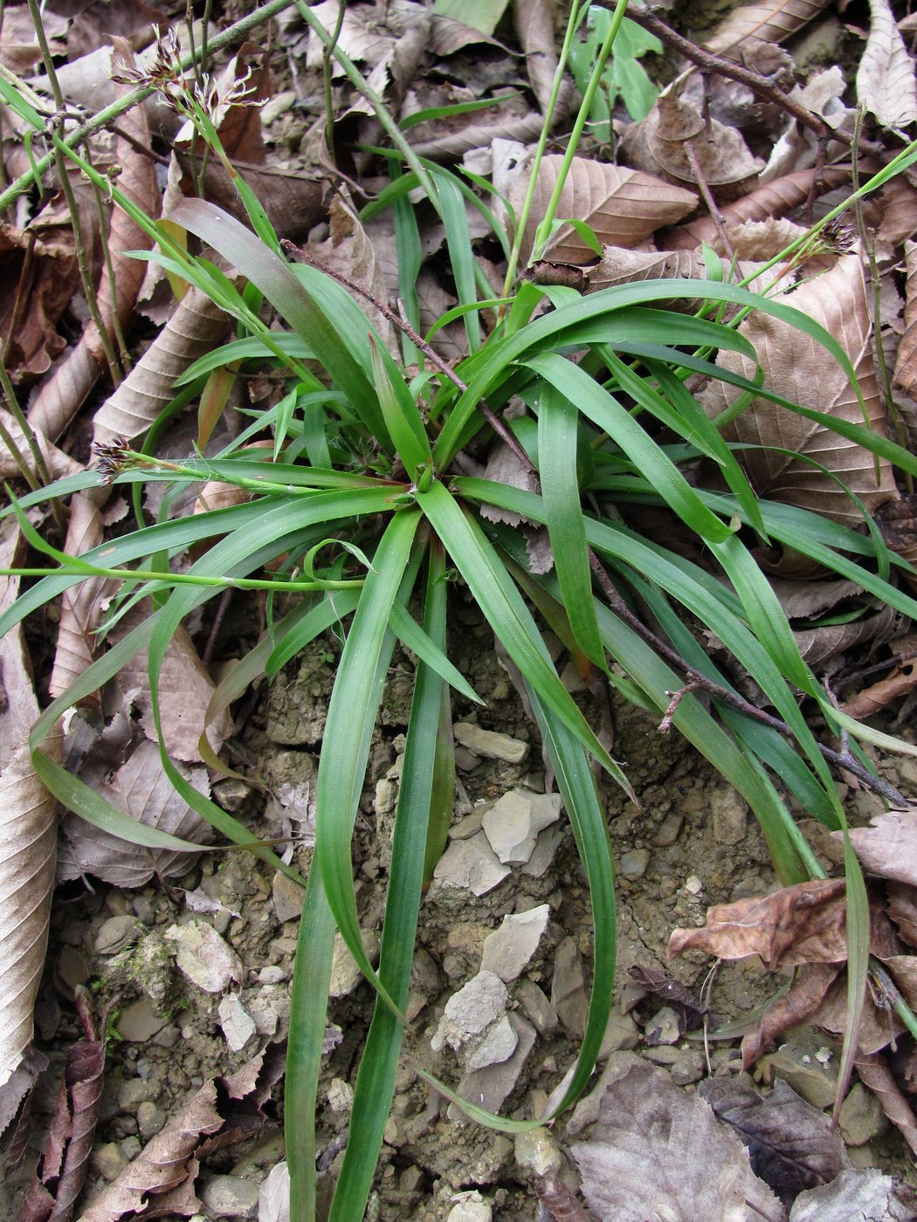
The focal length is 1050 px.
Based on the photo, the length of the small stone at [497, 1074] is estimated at 2.6 centimetres.
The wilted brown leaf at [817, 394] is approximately 5.6 centimetres in width.
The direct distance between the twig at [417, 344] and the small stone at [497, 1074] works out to 16.2 centimetres.
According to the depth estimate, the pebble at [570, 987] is 23.5 centimetres from the camera.
